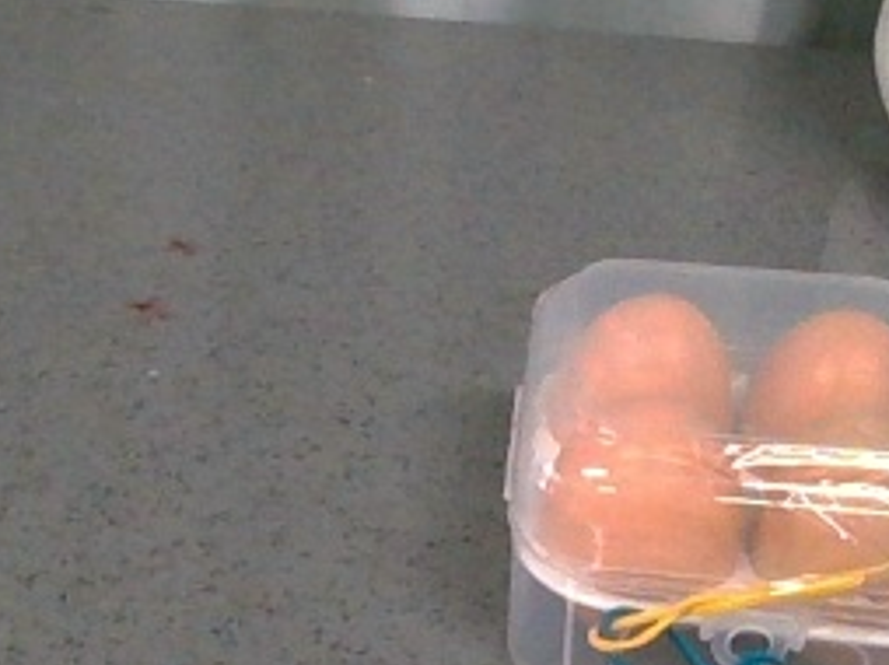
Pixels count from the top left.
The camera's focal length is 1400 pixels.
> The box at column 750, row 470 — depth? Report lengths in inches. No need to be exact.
11
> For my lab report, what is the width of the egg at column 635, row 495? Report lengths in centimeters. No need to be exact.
4
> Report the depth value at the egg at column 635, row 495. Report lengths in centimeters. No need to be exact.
28
